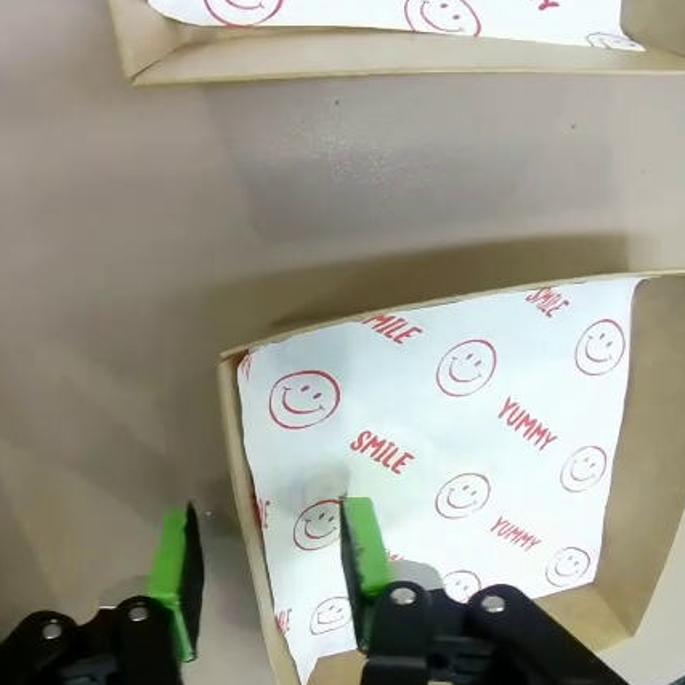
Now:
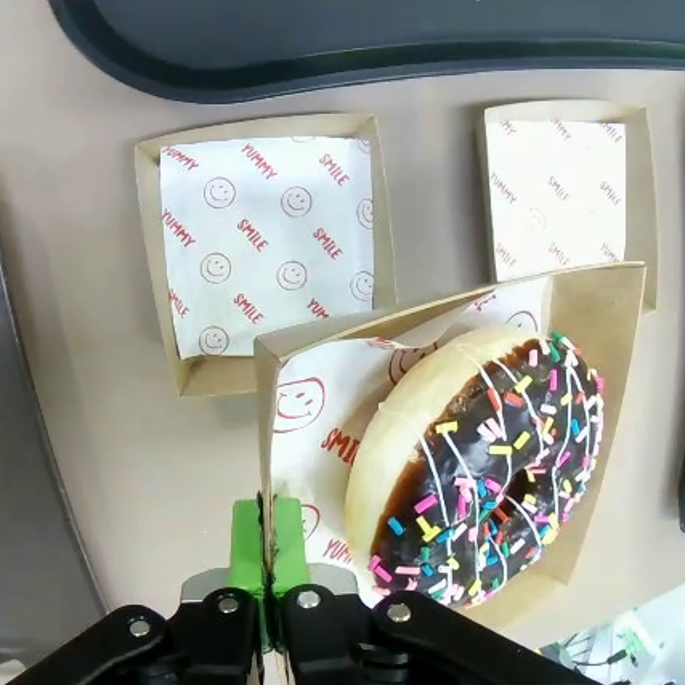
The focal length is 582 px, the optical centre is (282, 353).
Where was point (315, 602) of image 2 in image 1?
on the gripper
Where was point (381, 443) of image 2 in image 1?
moved
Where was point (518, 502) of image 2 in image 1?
out of view
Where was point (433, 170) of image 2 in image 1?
out of view
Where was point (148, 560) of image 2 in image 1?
[84, 566]
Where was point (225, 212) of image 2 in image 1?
out of view
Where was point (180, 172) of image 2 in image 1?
out of view
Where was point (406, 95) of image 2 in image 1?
out of view
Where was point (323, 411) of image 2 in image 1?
moved
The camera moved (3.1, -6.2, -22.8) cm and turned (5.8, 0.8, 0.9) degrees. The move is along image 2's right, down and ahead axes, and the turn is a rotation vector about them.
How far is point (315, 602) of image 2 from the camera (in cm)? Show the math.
Match in image 1: it moves with the camera, so can't triangulate
Depth ≈ 9.9 cm
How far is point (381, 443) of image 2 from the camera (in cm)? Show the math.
Match in image 1: it moved, so can't triangulate
Depth ≈ 14.9 cm
